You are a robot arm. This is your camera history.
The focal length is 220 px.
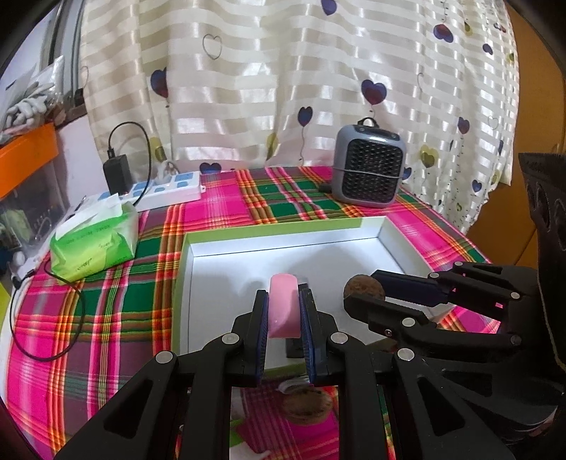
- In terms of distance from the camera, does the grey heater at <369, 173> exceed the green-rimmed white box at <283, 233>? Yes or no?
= Yes.
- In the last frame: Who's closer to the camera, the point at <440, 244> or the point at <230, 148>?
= point at <440, 244>
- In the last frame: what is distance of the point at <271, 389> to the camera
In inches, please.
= 5.2
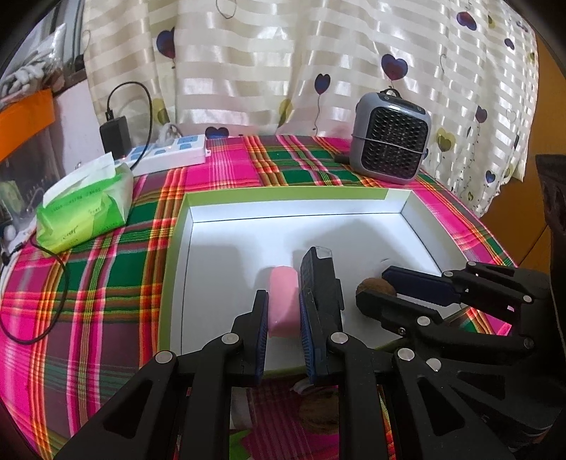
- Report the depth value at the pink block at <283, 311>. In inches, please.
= 4.5
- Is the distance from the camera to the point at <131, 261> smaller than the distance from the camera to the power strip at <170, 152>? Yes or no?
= Yes.
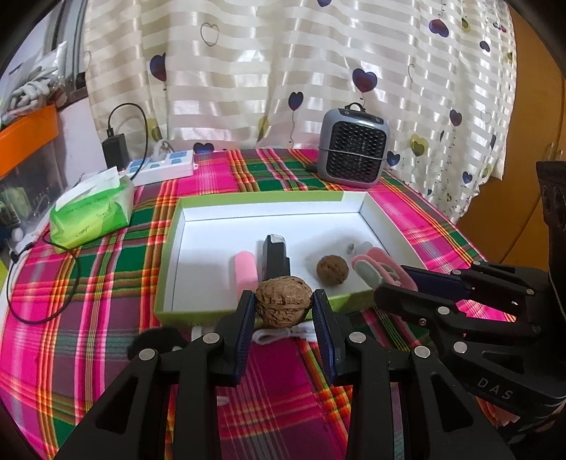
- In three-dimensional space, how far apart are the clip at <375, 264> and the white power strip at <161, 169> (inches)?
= 14.0
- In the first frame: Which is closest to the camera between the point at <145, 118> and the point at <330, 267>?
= point at <330, 267>
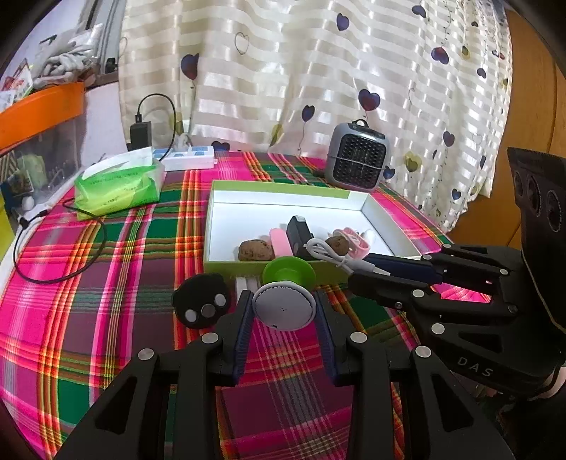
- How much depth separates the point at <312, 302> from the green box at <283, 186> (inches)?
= 7.4
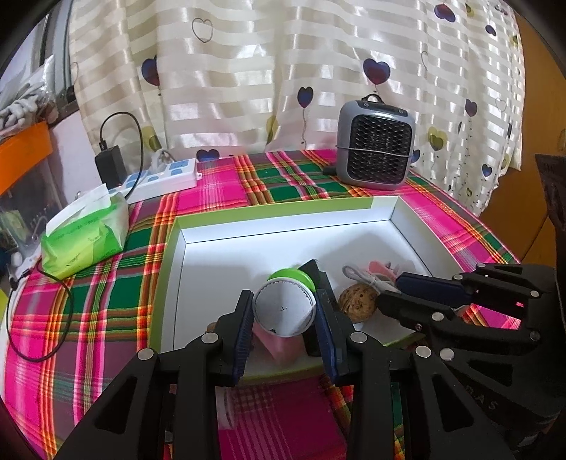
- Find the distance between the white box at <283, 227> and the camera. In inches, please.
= 8.7
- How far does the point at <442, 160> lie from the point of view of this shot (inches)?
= 20.2
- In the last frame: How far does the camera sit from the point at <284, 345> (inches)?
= 4.7
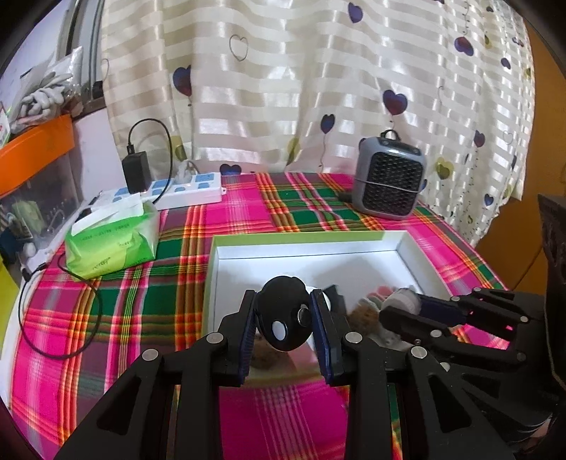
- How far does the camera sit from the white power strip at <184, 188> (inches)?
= 13.0
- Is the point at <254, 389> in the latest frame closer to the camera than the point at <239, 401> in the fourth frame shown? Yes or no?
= No.
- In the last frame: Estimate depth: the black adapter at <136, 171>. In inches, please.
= 11.5
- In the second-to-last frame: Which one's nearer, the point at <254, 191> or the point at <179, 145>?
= point at <254, 191>
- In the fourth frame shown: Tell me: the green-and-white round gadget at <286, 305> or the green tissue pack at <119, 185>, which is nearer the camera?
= green-and-white round gadget
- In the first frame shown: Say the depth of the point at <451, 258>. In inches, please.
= 10.1
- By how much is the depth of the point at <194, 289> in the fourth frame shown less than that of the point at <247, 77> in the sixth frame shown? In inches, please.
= 6.3
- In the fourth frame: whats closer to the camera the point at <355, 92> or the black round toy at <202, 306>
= black round toy at <202, 306>
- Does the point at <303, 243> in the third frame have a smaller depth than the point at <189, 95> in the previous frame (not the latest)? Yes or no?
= Yes.
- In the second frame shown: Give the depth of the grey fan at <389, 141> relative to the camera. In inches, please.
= 10.3
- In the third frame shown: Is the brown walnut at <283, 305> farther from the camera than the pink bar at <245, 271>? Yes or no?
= No.
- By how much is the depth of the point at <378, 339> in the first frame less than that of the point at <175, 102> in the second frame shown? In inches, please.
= 5.0
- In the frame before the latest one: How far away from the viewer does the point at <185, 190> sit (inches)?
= 12.1
